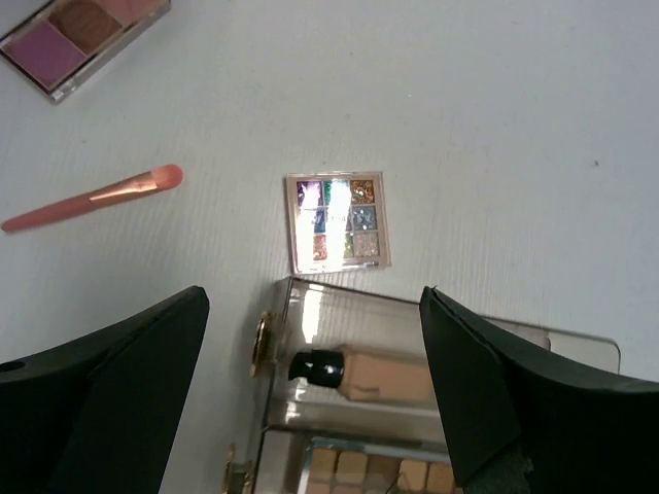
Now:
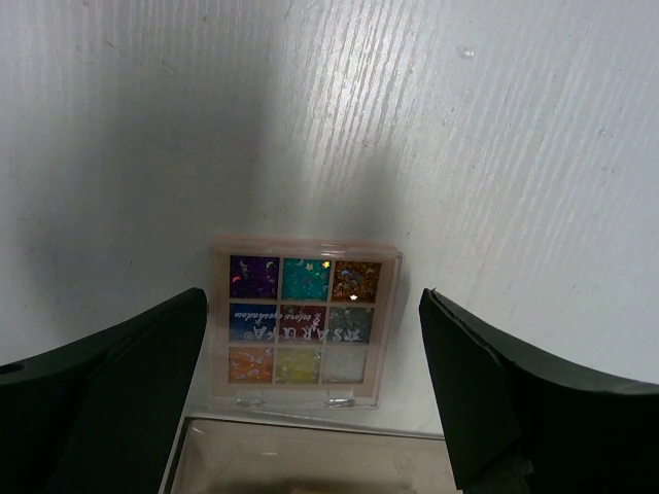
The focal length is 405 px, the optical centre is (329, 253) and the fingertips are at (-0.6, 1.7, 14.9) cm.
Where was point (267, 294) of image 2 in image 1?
[318, 203]
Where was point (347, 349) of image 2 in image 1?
[366, 233]
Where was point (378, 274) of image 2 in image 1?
[373, 188]
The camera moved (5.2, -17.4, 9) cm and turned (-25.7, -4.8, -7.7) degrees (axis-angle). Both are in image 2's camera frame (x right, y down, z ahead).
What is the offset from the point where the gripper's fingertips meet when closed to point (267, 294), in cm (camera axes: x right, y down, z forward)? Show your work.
Match in image 1: (318, 203)
Lens distortion: small
Without the rotation = (318, 203) rotated by (25.7, 4.8, 7.7) degrees = (376, -6)
Disparity in y = -6 − 294 = -300 px
Pixels from centre = -6 − 253 = -259 px
Depth = (focal length × move down − pixels from centre × move ahead) ÷ disparity = (405 × (-17.4) − (-259) × 9) ÷ (-300) = (-7047 − (-2331)) ÷ (-300) = -4716 ÷ (-300) = 15.7 cm
Right of the camera = (x − centre x) × depth ÷ focal length = (267 − 329) × 15.7 ÷ 405 = -2.4 cm
Down from the camera = (y − centre y) × depth ÷ focal length = (294 − 253) × 15.7 ÷ 405 = 1.6 cm
From the fingertips = (right, down, depth) − fingertips = (-2.4, 1.6, 15.7) − (-0.6, 1.7, 14.9) = (-1.8, -0.1, 0.8) cm
If I closed now, would that point be between the fingertips? maybe
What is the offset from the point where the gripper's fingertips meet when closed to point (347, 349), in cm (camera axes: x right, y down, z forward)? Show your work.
Match in image 1: (366, 233)
Lens distortion: small
Without the rotation = (366, 233) rotated by (25.7, 4.8, 7.7) degrees = (425, 41)
Disparity in y = 41 − 349 = -308 px
Pixels from centre = 41 − 253 = -212 px
Depth = (focal length × move down − pixels from centre × move ahead) ÷ disparity = (405 × (-17.4) − (-212) × 9) ÷ (-308) = (-7047 − (-1908)) ÷ (-308) = -5139 ÷ (-308) = 16.7 cm
Right of the camera = (x − centre x) × depth ÷ focal length = (347 − 329) × 16.7 ÷ 405 = 0.7 cm
Down from the camera = (y − centre y) × depth ÷ focal length = (349 − 253) × 16.7 ÷ 405 = 4.0 cm
From the fingertips = (right, down, depth) − fingertips = (0.7, 4.0, 16.7) − (-0.6, 1.7, 14.9) = (1.3, 2.3, 1.8) cm
If I closed now, would that point be between the fingertips? no
